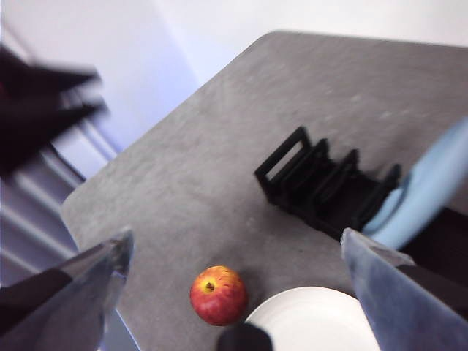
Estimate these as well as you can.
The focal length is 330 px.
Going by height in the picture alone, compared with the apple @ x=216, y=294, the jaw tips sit higher.
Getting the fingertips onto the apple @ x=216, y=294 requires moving 0.028 meters left, 0.219 meters down and 0.218 meters forward.
